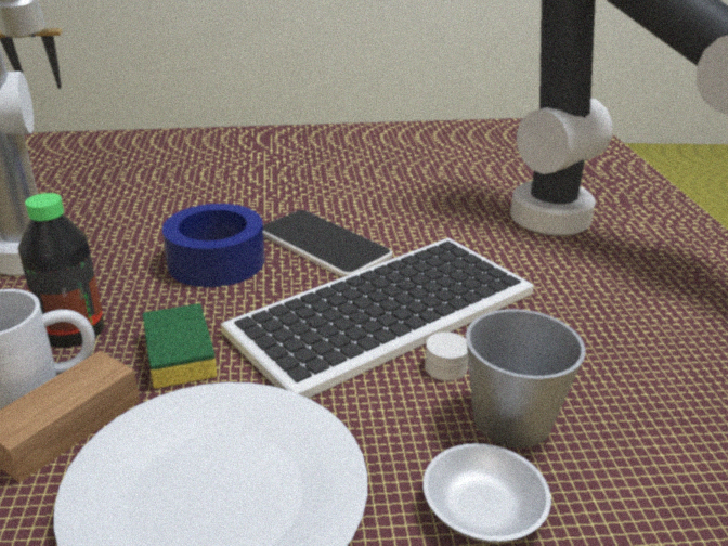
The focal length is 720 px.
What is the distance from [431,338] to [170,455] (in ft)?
0.819

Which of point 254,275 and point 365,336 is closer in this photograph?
point 365,336

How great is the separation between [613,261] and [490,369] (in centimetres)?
36.8

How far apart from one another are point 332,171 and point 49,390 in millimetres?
579

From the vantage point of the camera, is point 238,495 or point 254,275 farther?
point 254,275

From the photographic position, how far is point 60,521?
0.483 meters

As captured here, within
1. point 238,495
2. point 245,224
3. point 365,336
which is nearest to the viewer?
point 238,495

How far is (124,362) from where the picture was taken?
25.98 inches

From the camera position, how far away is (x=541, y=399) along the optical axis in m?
0.540

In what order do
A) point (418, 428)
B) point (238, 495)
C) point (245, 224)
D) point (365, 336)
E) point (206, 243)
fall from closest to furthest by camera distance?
point (238, 495), point (418, 428), point (365, 336), point (206, 243), point (245, 224)

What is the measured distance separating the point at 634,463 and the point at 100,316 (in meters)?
0.494

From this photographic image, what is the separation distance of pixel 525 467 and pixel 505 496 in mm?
26

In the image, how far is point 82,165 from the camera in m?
1.063

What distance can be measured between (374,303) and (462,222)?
24.4cm

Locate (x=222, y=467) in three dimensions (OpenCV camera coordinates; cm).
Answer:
(-10.8, 14.8, 54.6)

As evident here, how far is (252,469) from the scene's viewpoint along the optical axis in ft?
1.788

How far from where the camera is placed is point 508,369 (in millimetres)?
619

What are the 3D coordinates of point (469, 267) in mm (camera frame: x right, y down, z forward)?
(115, -7, 789)

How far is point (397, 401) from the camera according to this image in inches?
24.50

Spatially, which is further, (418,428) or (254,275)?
(254,275)

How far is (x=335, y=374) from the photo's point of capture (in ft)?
2.071

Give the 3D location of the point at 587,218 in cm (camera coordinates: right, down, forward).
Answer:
(27.2, -6.7, 89.1)

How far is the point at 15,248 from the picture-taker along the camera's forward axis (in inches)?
30.33
